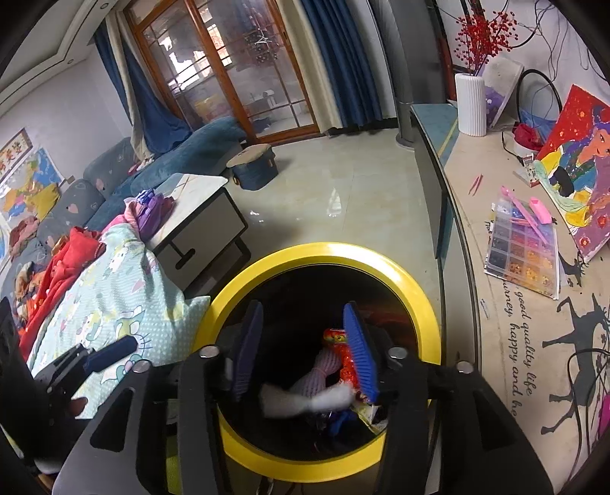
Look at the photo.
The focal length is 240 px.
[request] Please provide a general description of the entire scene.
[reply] The photo shows a cluttered living room with a blue sofa, curtains and wood-framed glass doors at the back. In the foreground, black gripper arms with blue tips are positioned over a round container with a yellow rim that holds assorted items. To the right, a long surface with a printed horse design holds a vase, a colourful painting and a plastic case, while fabrics are piled to the left.
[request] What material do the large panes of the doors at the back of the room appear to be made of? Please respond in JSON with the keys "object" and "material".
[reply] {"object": "door panes", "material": "glass"}
[request] Distance to point (168,160) exceeds distance to the coffee table at (198,213) by how much? Roughly is fine.
[reply] Roughly 71 cm
[request] Pick the farther one: point (247,324) or point (132,134).
[reply] Point (132,134)
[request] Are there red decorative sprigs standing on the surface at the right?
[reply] Yes, there are.
